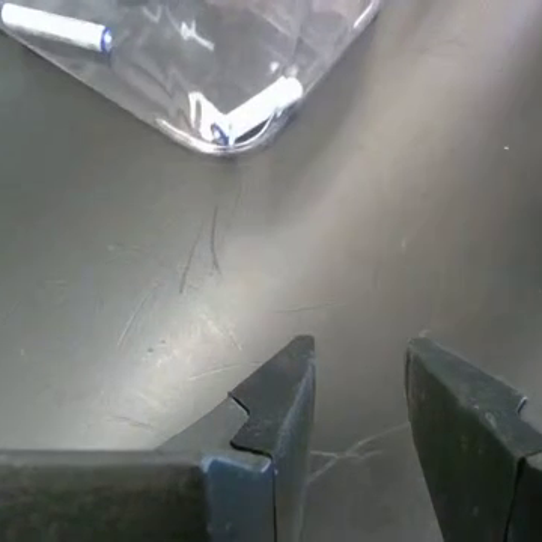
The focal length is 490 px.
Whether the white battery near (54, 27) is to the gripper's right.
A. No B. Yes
A. No
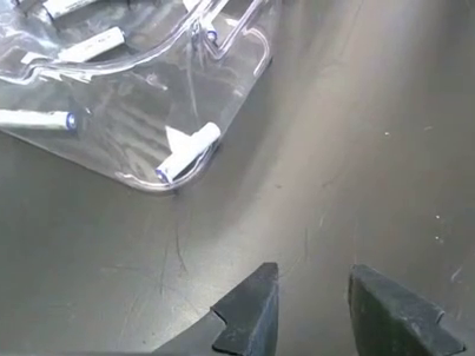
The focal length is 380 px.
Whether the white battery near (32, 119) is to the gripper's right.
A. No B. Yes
A. No
